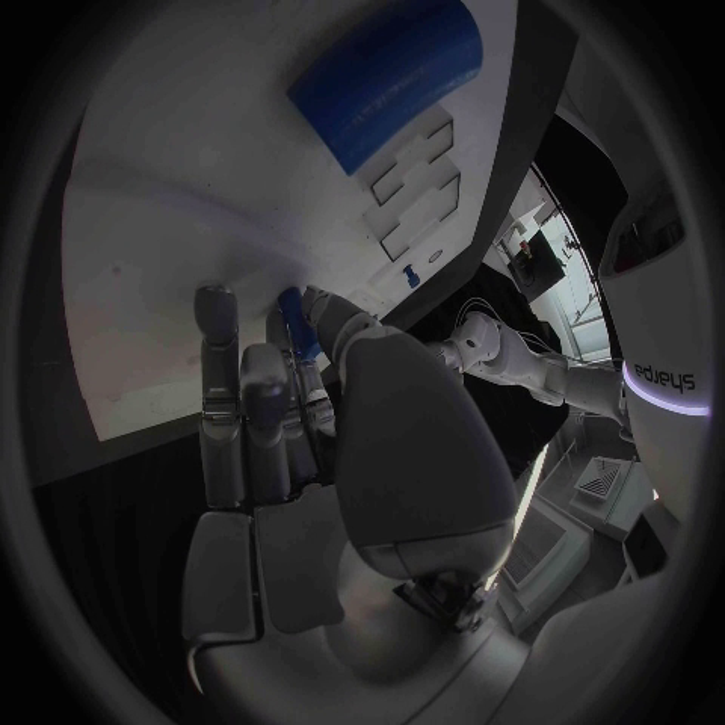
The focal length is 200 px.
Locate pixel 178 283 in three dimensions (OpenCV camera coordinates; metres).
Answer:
(-0.076, -0.027, 0.065)

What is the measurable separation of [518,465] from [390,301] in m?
1.639

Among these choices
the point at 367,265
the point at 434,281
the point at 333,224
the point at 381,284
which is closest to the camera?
the point at 333,224

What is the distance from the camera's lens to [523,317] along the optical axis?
4.027 ft

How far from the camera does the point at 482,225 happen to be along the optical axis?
10.23 inches

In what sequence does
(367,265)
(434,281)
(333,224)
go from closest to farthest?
(333,224) < (367,265) < (434,281)

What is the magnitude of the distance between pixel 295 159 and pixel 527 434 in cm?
179.0

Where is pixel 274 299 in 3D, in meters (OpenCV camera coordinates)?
(-0.053, -0.032, 0.122)

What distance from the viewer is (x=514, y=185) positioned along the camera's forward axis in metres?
0.194

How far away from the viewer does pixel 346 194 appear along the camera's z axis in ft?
0.328

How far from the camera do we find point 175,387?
13.1 centimetres

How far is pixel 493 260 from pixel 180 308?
1.748 metres

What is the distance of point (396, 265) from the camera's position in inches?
7.97

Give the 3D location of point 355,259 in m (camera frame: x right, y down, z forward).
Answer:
(-0.001, -0.068, 0.161)

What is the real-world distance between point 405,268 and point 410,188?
0.119 metres

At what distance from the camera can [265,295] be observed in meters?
0.113

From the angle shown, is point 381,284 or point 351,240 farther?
point 381,284

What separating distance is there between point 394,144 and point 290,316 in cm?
9.9

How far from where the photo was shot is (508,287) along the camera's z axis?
4.077ft

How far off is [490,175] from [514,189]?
4.77 inches

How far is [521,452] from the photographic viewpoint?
1.190 m

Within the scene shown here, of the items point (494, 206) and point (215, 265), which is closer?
point (215, 265)

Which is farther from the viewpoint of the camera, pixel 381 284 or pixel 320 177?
pixel 381 284
